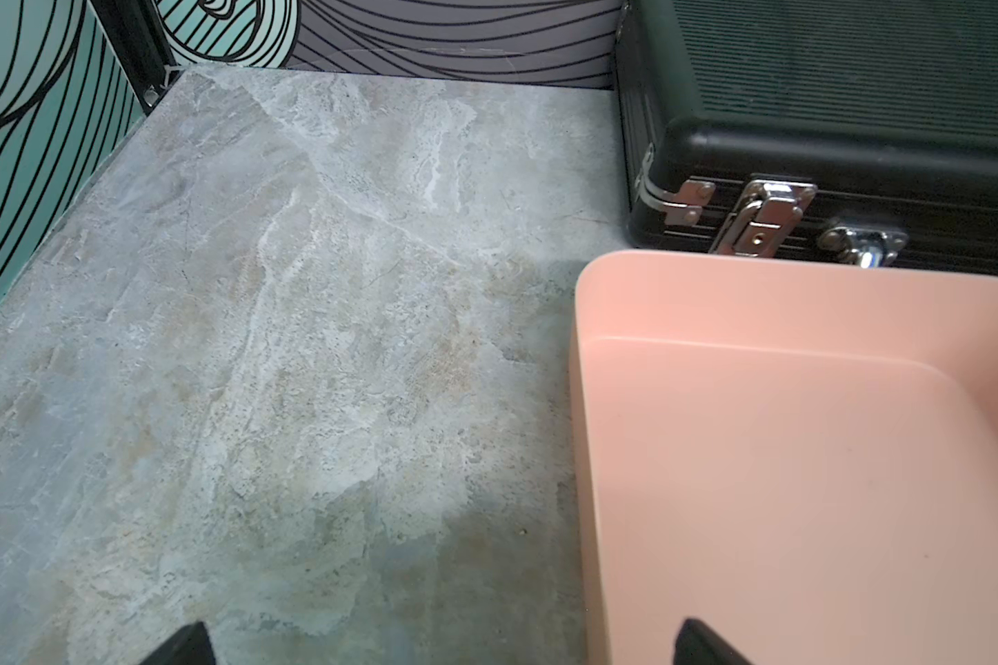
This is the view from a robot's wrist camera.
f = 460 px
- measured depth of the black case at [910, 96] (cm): 21
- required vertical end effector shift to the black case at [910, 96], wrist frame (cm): 10 up
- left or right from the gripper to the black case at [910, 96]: right
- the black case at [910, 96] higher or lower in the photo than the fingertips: higher
